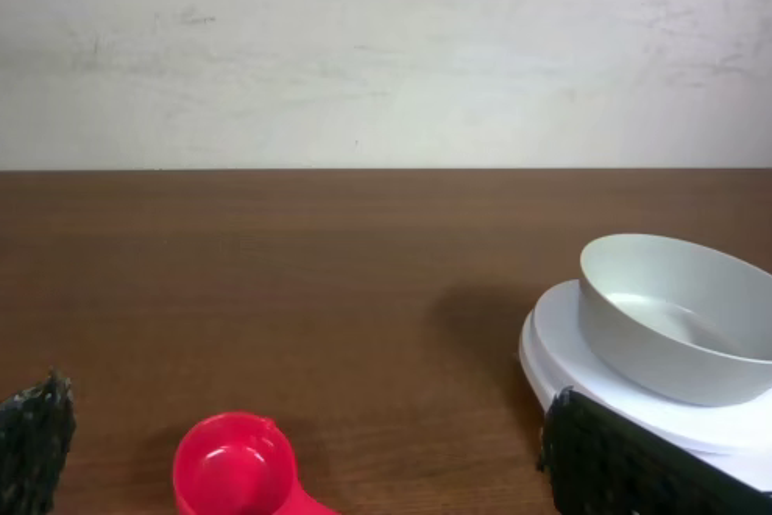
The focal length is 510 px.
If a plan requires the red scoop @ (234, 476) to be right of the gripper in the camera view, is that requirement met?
no

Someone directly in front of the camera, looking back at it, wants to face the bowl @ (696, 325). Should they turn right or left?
left

